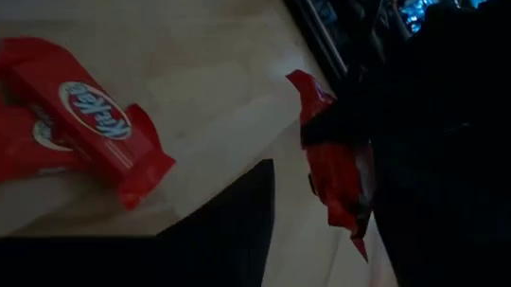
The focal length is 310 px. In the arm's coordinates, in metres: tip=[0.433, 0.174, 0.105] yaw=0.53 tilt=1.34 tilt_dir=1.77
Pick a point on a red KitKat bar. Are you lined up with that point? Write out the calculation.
Red KitKat bar: at (110, 135)
Going straight down, the gripper lands at: (133, 252)
Offset right in the picture ≈ -0.043 m
Offset up in the picture ≈ 0.037 m
Picture right, in the arm's axes = (cos(yaw), sin(yaw)) = (cos(0.53), sin(0.53)) = (0.863, 0.506)
Picture up, in the arm's axes = (-sin(yaw), cos(yaw)) = (-0.506, 0.863)
Move = offset right × picture right + offset up × picture up = -0.043 × (0.863, 0.506) + 0.037 × (-0.506, 0.863) = (-0.056, 0.010) m
Goal = tip + move = (0.433, 0.174) + (-0.056, 0.010) = (0.377, 0.184) m
Length of the move = √((-0.056)² + 0.010²) = 0.057 m
Lined up (within 0.02 m)? 0.057 ≥ 0.02, so no
